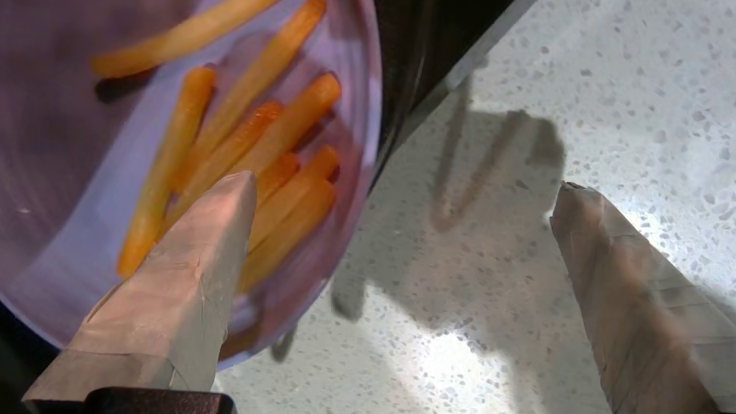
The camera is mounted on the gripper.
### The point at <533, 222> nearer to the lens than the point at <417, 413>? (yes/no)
yes

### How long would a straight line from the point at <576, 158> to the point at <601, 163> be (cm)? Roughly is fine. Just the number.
1

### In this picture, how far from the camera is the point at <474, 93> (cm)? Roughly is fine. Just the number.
19

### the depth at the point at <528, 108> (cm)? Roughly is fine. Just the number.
18

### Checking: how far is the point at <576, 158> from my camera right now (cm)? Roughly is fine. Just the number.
18

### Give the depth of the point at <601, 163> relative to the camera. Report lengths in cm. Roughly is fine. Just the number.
18

